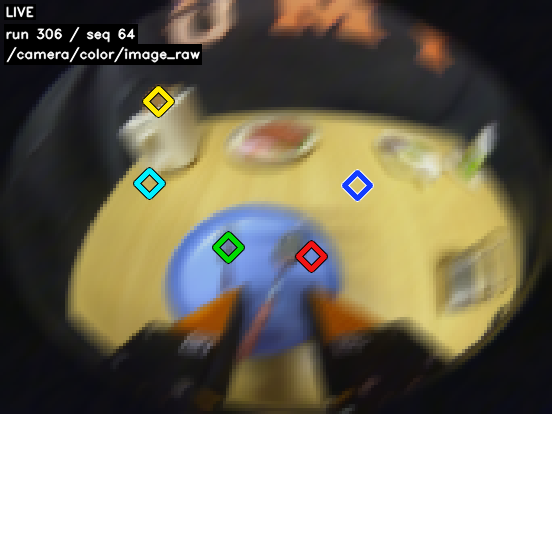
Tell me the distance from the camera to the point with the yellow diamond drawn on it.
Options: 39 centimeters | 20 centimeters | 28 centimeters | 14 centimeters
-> 28 centimeters
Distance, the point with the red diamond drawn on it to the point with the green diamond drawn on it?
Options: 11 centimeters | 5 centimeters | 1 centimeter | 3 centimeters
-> 11 centimeters
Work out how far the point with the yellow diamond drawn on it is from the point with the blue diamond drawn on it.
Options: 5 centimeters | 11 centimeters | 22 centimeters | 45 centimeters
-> 45 centimeters
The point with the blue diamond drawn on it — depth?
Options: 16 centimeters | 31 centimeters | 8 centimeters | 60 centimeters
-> 31 centimeters
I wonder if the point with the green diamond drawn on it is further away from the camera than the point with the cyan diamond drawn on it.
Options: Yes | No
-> No
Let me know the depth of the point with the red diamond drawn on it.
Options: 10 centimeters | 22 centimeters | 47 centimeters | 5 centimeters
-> 22 centimeters
